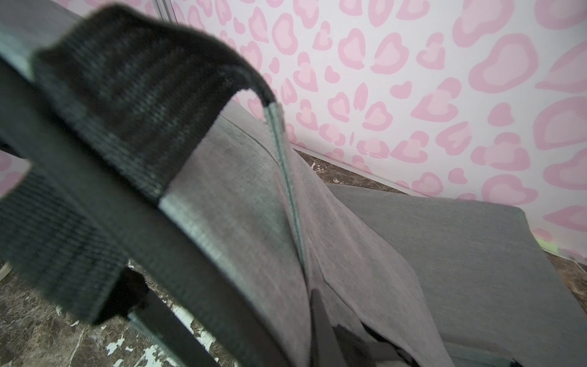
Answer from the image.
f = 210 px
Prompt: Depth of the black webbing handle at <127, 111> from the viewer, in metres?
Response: Looks like 0.052 metres.

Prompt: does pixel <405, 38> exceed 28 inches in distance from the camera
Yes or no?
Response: No.

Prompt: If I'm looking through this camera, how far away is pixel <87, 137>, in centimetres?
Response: Maybe 4.9 centimetres.

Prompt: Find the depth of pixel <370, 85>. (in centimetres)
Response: Its depth is about 41.5 centimetres.

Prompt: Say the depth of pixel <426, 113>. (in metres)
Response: Roughly 0.389 metres.

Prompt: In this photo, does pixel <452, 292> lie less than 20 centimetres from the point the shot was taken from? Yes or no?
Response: No.

